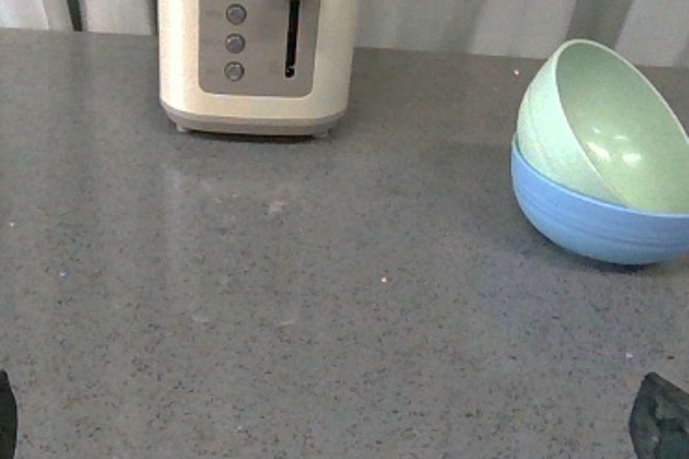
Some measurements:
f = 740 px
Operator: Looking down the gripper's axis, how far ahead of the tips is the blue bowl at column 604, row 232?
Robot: In the pointing direction, the distance still to close between the jaws and the blue bowl at column 604, row 232 is 0.301 m.
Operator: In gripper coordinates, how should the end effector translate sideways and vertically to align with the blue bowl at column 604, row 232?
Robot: The alignment correction needed for the blue bowl at column 604, row 232 in the gripper's own frame is 0.202 m to the right and 0.141 m down.
